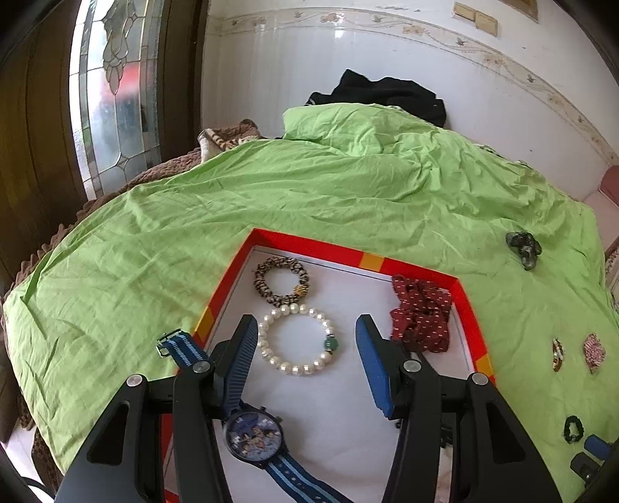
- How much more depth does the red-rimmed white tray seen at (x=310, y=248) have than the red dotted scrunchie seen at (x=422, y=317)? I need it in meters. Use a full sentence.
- Along the optical axis, the red-rimmed white tray seen at (x=310, y=248) lies beyond the red dotted scrunchie seen at (x=422, y=317) by 0.069 m.
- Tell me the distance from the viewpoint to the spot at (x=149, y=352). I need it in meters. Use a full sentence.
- By my estimate, the spot at (x=149, y=352) is 0.153 m from the camera.
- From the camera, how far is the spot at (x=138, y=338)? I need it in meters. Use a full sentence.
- From the viewpoint of this photo, the spot at (x=138, y=338) is 0.158 m away.
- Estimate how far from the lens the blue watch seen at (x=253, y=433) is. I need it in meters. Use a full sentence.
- The depth of the blue watch seen at (x=253, y=433) is 0.120 m.
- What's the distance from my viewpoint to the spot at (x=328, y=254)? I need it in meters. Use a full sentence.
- The range from the camera to the spot at (x=328, y=254) is 0.268 m.
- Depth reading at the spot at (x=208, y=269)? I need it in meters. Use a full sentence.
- The spot at (x=208, y=269) appears at a camera distance of 0.239 m.
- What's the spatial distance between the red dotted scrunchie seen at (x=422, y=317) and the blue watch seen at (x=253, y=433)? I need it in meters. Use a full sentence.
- The direct distance between the red dotted scrunchie seen at (x=422, y=317) and the blue watch seen at (x=253, y=433) works out to 0.171 m.
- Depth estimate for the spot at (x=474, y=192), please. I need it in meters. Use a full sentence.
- The photo places the spot at (x=474, y=192) at a depth of 0.444 m.
